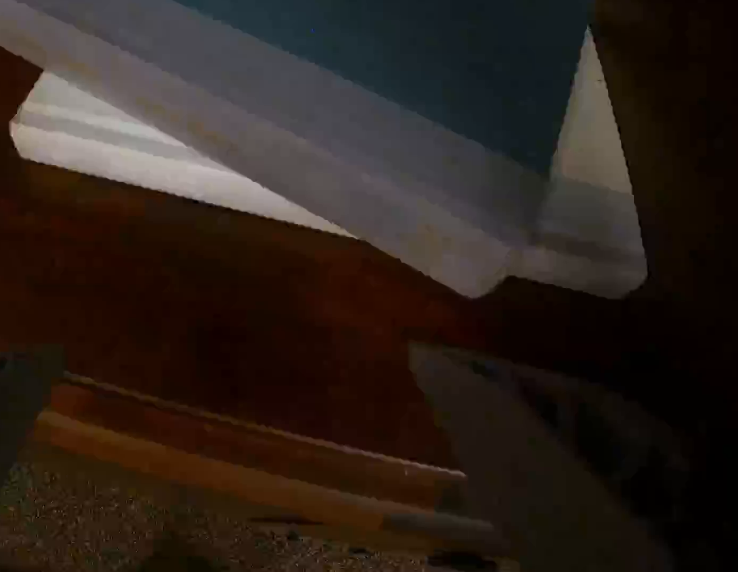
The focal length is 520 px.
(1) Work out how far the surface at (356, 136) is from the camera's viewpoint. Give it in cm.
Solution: ~15.5cm
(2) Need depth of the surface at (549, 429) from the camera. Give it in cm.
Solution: ~8.3cm
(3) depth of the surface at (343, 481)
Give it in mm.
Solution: ~169mm
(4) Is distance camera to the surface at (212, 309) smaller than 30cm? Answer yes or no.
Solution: yes
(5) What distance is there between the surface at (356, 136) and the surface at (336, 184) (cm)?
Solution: ~1.6cm
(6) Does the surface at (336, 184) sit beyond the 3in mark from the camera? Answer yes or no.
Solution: yes
